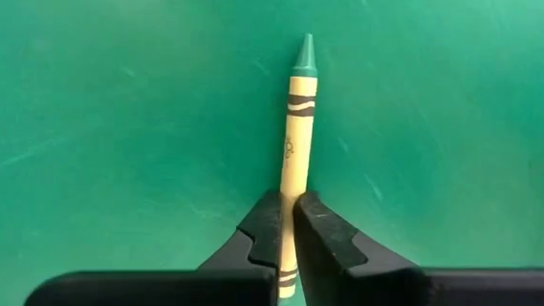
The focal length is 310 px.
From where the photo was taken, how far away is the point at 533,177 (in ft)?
0.359

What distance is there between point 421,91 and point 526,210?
2.31 inches

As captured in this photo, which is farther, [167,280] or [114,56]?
[114,56]

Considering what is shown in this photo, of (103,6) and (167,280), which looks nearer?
(167,280)

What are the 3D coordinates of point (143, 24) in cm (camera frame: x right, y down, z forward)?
(-4.2, -4.2, 10.0)

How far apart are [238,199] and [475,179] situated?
0.275 ft

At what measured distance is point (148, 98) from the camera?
4.12 inches

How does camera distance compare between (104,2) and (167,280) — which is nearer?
(167,280)

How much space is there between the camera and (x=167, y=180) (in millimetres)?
110

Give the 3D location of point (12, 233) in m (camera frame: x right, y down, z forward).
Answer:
(-0.099, 0.031, 0.115)

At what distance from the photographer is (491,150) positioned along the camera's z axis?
0.353 ft

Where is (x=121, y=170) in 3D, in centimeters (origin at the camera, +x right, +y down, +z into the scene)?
(-5.4, 0.6, 11.0)

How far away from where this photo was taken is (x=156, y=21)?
100 millimetres

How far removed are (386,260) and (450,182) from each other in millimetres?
63

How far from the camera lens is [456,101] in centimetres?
10.4

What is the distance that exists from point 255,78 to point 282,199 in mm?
41

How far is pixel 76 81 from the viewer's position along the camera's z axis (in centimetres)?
10.3

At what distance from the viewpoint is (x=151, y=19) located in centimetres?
10.0

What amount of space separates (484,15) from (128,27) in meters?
0.114

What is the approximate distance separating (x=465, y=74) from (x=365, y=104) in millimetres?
33

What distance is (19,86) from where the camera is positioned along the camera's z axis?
104mm
